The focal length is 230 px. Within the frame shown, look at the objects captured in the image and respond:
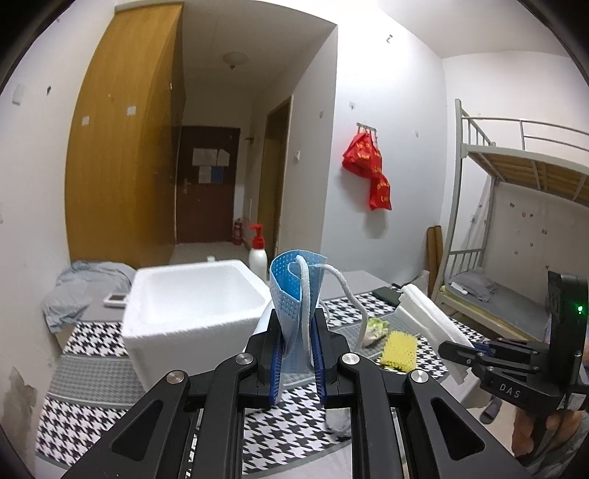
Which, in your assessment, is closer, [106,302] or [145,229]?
[106,302]

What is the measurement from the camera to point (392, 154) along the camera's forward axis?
1.673 meters

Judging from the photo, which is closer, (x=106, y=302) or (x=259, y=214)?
(x=106, y=302)

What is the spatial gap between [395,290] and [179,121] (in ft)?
12.027

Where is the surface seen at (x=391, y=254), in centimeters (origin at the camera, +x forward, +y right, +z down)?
(199.5, 88.6, -1.6)

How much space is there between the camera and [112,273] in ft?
3.357

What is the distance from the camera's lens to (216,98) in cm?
305.8

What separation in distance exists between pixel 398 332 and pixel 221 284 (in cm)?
37.7

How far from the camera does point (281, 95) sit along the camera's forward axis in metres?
2.191

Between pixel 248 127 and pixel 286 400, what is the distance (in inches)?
162.87

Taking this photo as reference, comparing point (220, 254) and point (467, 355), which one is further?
point (220, 254)

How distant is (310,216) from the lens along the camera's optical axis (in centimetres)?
176.5

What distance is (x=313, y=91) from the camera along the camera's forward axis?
5.182ft

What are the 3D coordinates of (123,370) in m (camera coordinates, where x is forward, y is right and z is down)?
(0.262, -0.292, 0.192)

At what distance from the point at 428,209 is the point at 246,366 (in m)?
2.524

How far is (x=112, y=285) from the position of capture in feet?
3.040

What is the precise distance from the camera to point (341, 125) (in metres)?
1.413

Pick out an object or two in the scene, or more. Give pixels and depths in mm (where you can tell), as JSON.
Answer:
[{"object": "blue face mask", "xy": [293, 291], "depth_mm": 91}, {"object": "white foam box", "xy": [191, 310], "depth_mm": 333}, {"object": "bunk bed", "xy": [512, 310]}]
